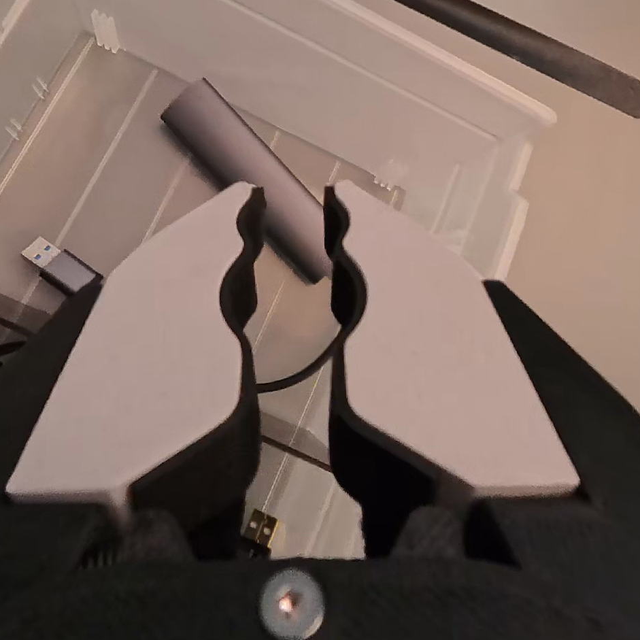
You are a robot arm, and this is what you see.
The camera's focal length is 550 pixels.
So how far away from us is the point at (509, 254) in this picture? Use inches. The point at (509, 254) sits about 7.3 inches away.
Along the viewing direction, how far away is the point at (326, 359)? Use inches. 10.3 inches.
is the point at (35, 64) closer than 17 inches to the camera yes
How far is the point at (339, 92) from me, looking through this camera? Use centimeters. The point at (339, 92) sits about 22.0 centimeters away.
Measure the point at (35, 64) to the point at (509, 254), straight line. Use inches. About 8.5 inches, straight-line.
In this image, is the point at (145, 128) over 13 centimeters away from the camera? yes
